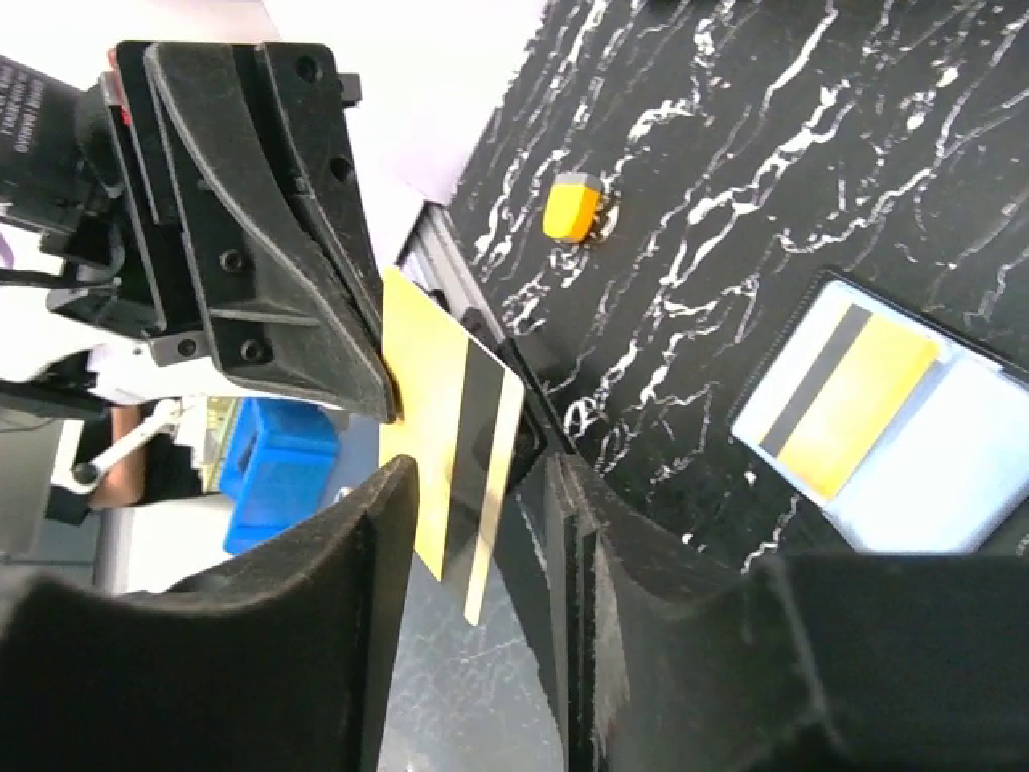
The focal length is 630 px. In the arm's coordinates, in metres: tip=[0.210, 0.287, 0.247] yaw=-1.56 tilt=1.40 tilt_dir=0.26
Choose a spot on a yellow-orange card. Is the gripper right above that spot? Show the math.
Yellow-orange card: at (459, 394)
Where the gripper would land: (481, 463)
Offset right in the image ≈ 0.009 m, after correcting for the viewing angle (in raw pixels, the point is left of the landing spot)
Offset up in the image ≈ 0.011 m
Image right, in the arm's axes = (cos(yaw), sin(yaw)) = (cos(-1.56), sin(-1.56)) = (0.011, -1.000)
Image up, in the arm's axes = (-sin(yaw), cos(yaw)) = (1.000, 0.011)
Move = offset right * image right + offset up * image up = 0.009 * (0.011, -1.000) + 0.011 * (1.000, 0.011) = (0.011, -0.009) m
New position = tip + move = (0.210, 0.287) + (0.011, -0.009) = (0.221, 0.278) m
Length of the move = sqrt(0.011^2 + (-0.009)^2) = 0.014 m
Lined up (within 0.02 m)? 0.014 < 0.02, so yes
